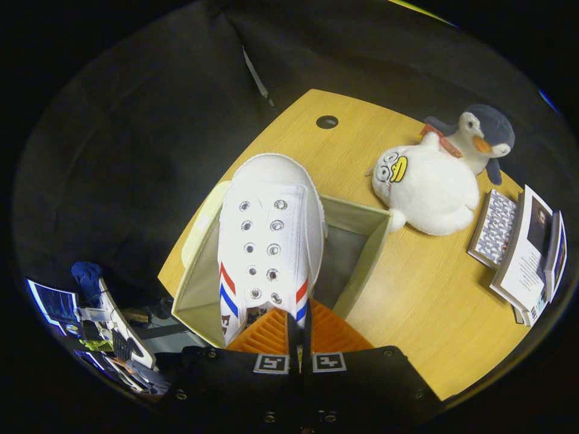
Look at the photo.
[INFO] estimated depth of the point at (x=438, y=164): 222 mm
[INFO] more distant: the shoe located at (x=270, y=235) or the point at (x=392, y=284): the point at (x=392, y=284)
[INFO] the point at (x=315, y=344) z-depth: 78 mm
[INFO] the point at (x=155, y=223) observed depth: 740 mm
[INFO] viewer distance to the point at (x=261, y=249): 123 mm
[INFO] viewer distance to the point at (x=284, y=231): 123 mm
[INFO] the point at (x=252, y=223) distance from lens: 127 mm
